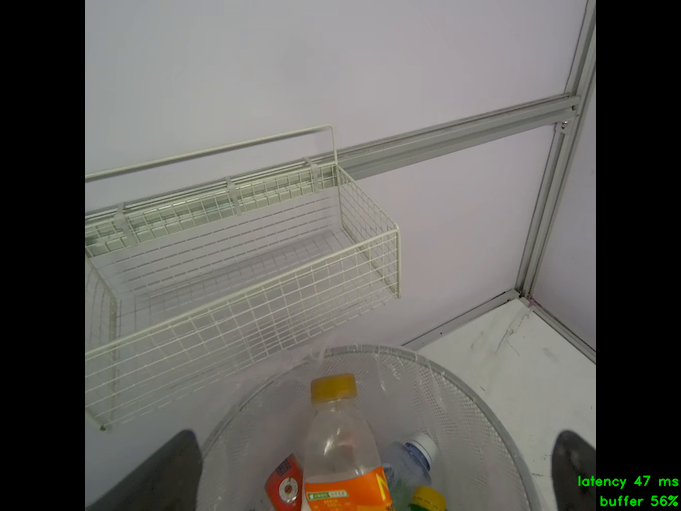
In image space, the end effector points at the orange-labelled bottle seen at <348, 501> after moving down.
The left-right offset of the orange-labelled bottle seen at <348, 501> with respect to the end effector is 2.3 centimetres to the left.
